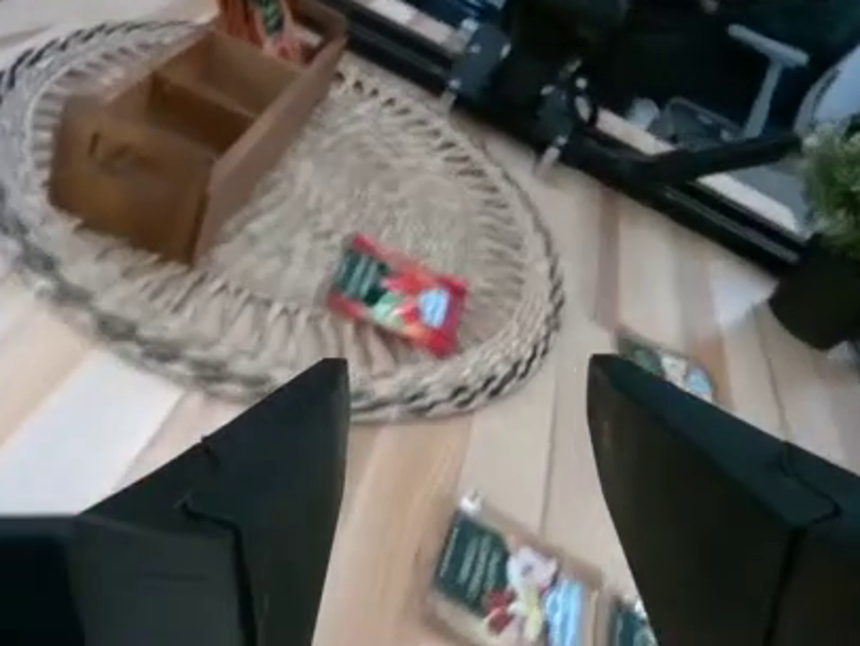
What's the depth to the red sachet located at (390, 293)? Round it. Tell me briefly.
Estimated at 39 cm.

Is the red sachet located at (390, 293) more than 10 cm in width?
Nope

